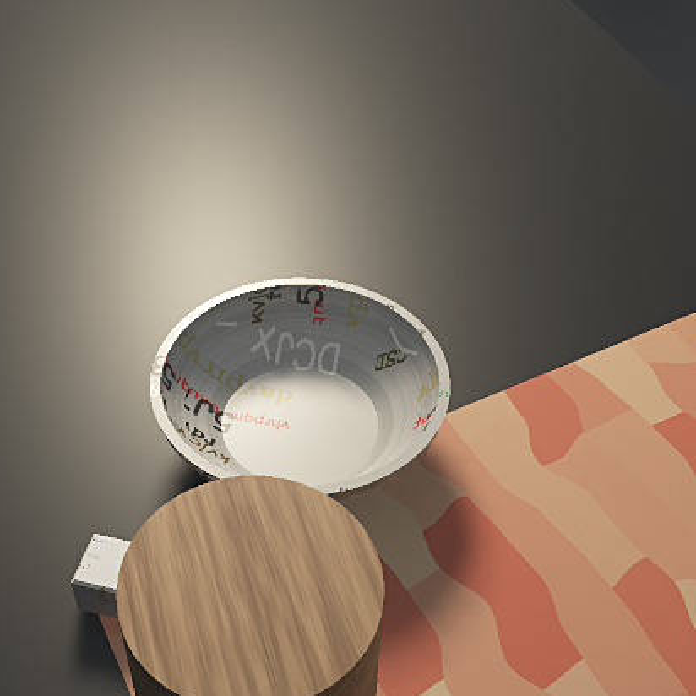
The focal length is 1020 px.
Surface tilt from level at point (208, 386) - 40°
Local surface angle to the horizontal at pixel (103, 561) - 0°
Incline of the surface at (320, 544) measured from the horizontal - 0°
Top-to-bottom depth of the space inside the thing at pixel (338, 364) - 21 millimetres
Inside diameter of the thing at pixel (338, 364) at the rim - 81 millimetres
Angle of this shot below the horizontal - 44°
